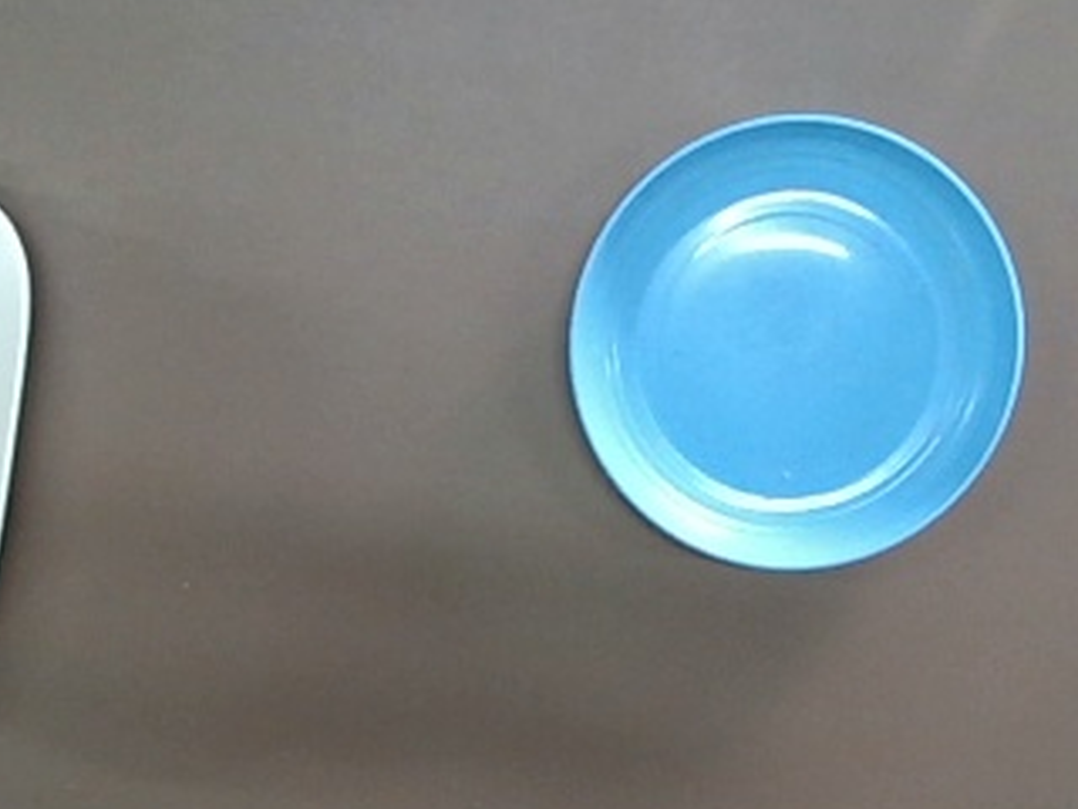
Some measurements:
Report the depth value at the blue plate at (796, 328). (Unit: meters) Around 0.590 meters
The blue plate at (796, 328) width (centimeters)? Around 19.8 centimeters
